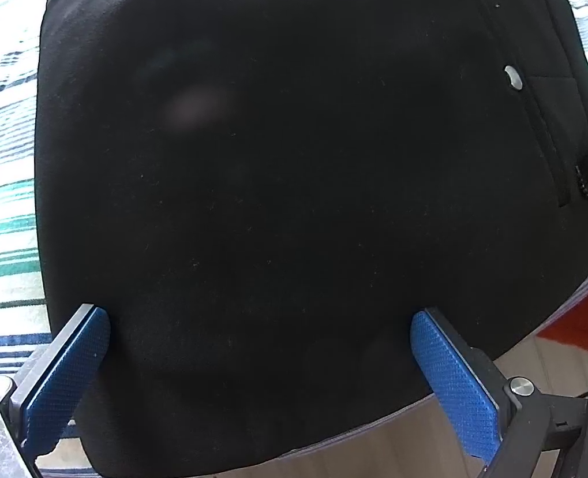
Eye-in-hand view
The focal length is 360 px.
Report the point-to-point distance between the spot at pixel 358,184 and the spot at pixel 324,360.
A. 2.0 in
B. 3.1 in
A
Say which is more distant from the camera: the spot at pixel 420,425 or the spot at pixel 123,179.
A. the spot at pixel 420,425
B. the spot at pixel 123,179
A
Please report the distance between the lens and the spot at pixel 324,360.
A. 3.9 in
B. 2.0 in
A
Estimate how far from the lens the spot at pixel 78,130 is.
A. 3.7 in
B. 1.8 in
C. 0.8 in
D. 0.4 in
A
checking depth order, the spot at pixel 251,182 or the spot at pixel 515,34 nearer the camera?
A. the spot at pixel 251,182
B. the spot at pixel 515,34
A
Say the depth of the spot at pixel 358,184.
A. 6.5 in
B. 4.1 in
B
